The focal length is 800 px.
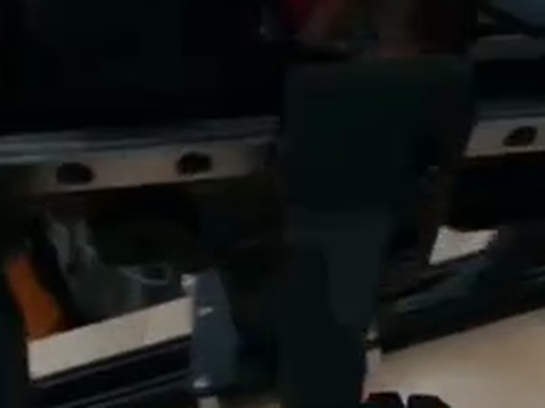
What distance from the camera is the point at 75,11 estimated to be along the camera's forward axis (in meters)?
0.135

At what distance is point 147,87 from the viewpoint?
0.455ft

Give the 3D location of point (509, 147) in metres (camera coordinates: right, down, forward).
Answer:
(0.045, -0.011, 0.151)

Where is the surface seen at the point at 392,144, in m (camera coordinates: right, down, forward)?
(0.018, -0.009, 0.122)

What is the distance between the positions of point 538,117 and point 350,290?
0.055 meters

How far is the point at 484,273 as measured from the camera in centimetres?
51.5

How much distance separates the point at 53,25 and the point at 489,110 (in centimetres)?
7.5

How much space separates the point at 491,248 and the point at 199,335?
0.207 meters

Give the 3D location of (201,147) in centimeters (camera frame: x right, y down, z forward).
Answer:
(-1.2, -0.9, 14.0)

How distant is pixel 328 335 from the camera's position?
113mm

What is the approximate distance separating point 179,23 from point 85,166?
2.9 cm

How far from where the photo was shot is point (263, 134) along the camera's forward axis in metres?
0.142

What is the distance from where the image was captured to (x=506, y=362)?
46.3 centimetres

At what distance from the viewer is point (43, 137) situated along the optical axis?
0.456 ft

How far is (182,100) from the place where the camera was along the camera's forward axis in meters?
0.140

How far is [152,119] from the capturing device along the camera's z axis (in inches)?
5.56

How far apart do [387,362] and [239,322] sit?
99 millimetres
